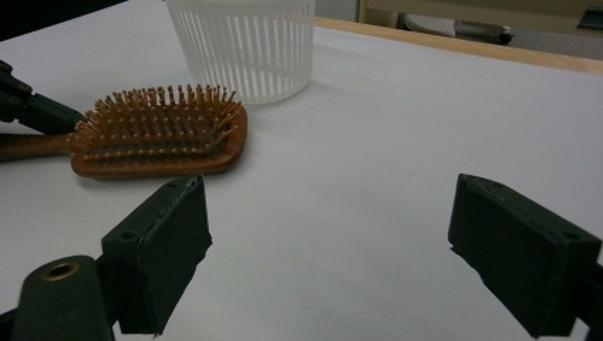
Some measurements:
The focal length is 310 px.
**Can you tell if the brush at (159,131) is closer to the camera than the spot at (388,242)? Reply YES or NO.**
NO

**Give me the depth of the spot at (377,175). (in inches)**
Somewhere near 8.6 inches.

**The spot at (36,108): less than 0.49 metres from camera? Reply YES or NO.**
YES

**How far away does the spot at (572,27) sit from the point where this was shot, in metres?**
Roughly 1.066 metres from the viewpoint.

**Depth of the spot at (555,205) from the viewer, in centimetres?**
19.1 centimetres.

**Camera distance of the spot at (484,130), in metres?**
I'd say 0.249 metres.

